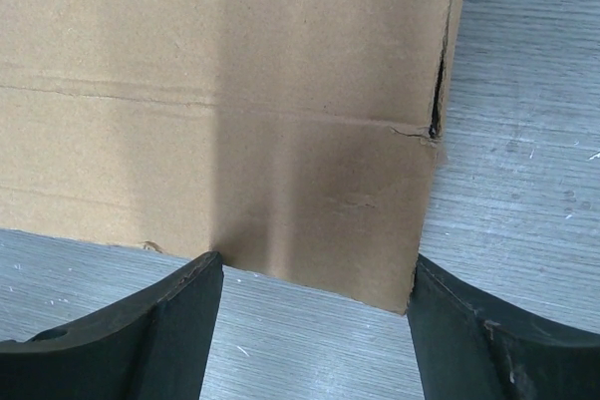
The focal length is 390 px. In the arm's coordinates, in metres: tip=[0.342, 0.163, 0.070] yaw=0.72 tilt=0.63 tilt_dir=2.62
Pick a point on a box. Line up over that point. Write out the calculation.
Box: at (249, 113)
Spot straight below the gripper: (307, 256)
Gap right in the image ≈ -0.016 m
Gap up in the image ≈ 0.054 m
Image right, in the arm's axes = (cos(yaw), sin(yaw)) = (cos(0.72), sin(0.72)) = (0.752, 0.659)
Image up, in the arm's axes = (-sin(yaw), cos(yaw)) = (-0.659, 0.752)
Move = gap right · image right + gap up · image up = -0.016 · (0.752, 0.659) + 0.054 · (-0.659, 0.752) = (-0.048, 0.030) m
Target = tip + move = (0.342, 0.163) + (-0.048, 0.030) = (0.294, 0.193) m
Length of the move = √((-0.048)² + 0.030²) = 0.057 m
Lined up before moving (within 0.02 m)? 0.057 ≥ 0.02, so no
